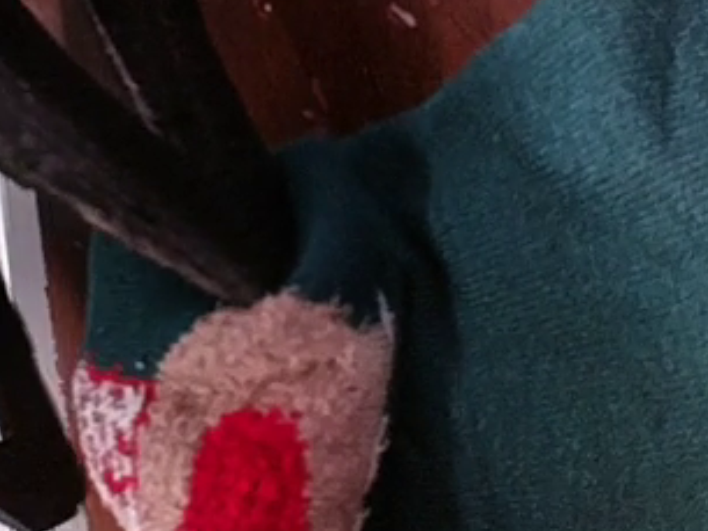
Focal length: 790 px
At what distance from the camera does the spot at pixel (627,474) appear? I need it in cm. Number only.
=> 7.3
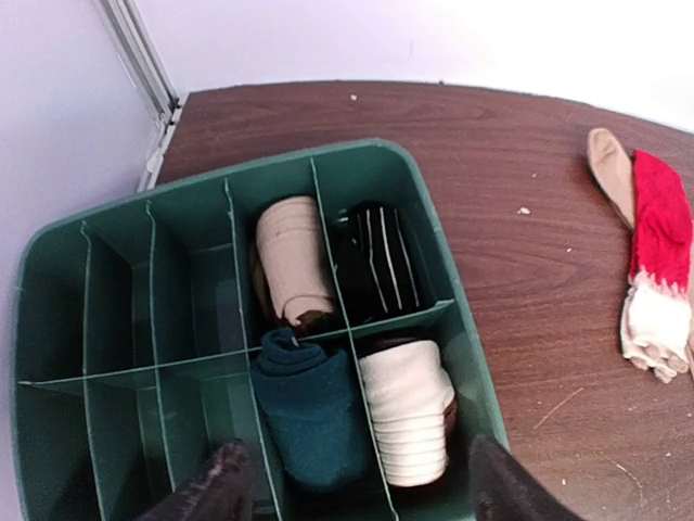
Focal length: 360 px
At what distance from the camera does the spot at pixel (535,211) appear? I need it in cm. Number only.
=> 31.1
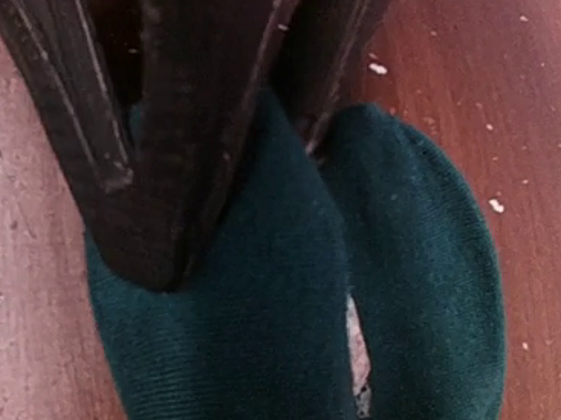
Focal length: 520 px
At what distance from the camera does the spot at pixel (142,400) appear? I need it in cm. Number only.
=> 6.9
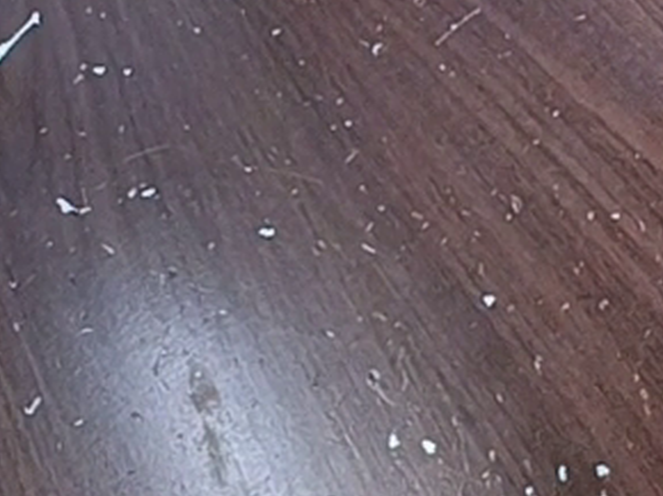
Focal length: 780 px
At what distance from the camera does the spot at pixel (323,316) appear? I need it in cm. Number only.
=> 22.1
